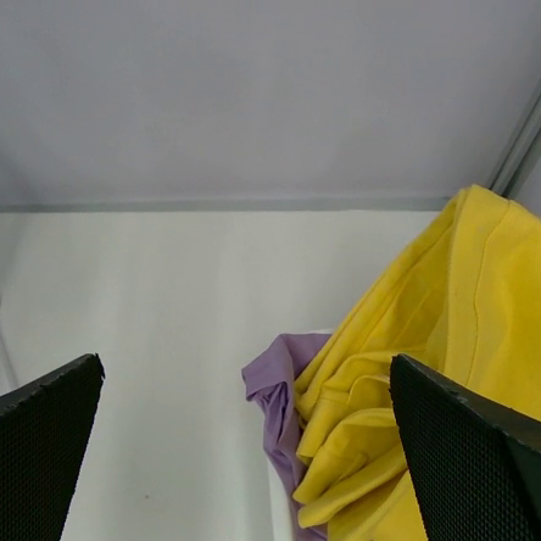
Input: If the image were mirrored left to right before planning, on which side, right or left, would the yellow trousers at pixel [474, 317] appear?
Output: left
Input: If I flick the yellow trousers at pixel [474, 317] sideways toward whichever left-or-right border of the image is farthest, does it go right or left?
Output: left
